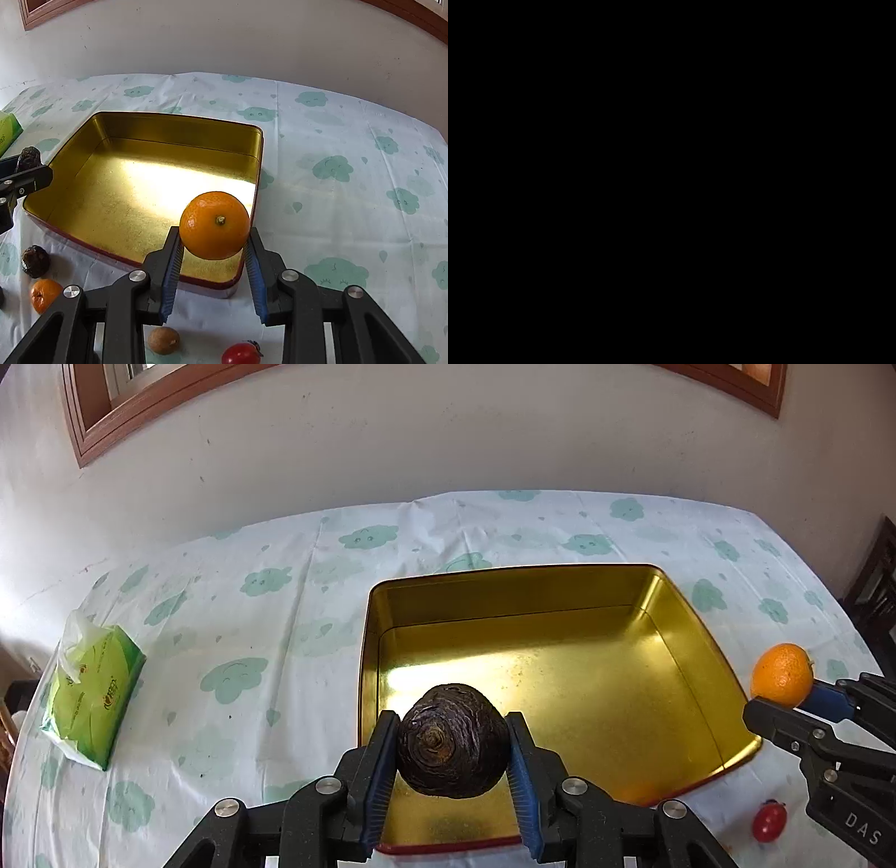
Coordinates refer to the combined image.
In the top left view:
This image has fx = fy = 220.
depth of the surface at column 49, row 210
8.5 inches

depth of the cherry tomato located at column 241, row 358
4.9 inches

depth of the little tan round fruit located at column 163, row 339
5.3 inches

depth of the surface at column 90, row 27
19.0 inches

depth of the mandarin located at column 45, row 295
5.2 inches

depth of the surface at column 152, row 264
3.3 inches

